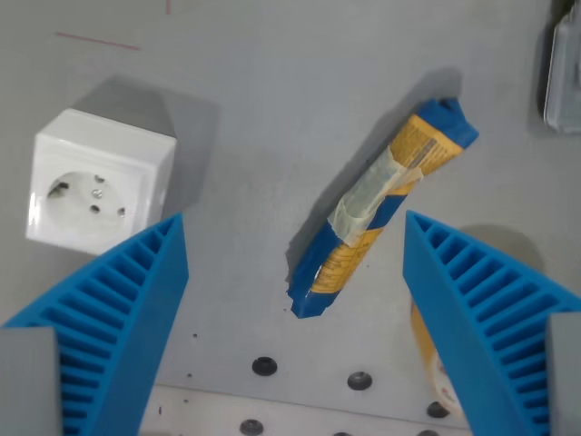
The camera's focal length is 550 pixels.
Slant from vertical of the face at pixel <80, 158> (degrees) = 78
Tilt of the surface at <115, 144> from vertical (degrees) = 3
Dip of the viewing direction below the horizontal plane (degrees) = 64
